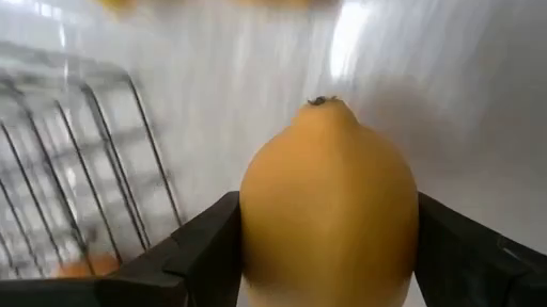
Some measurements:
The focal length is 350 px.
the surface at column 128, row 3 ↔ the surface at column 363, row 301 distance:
0.127 meters
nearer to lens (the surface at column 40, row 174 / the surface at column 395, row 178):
the surface at column 395, row 178
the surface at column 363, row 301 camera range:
0.084 meters
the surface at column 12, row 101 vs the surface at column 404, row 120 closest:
the surface at column 404, row 120
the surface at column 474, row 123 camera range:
0.128 meters
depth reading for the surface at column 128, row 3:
0.129 meters
